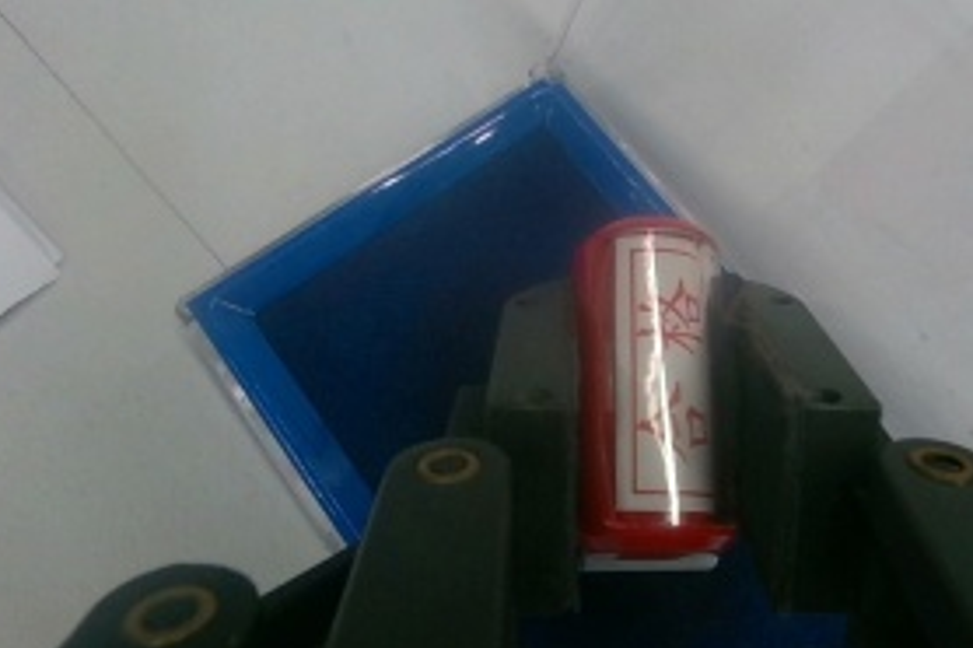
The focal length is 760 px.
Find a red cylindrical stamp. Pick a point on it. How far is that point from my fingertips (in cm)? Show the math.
Where the fingertips would meet: at (639, 348), depth: about 11.2 cm
Red cylindrical stamp: at (649, 260), depth: about 9.6 cm
Forward = object depth - fingertip depth = 9.6 - 11.2 = -1.6 cm
Right of the fingertips: about 0.0 cm
Down from the fingertips: about -1.2 cm
Total distance = sqrt(forward^2 + right^2 + down^2) = sqrt((-1.6)^2 + 0.0^2 + (-1.2)^2) = 2.0 cm
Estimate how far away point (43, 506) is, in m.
0.137
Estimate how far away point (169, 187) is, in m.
0.159
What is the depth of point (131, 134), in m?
0.162
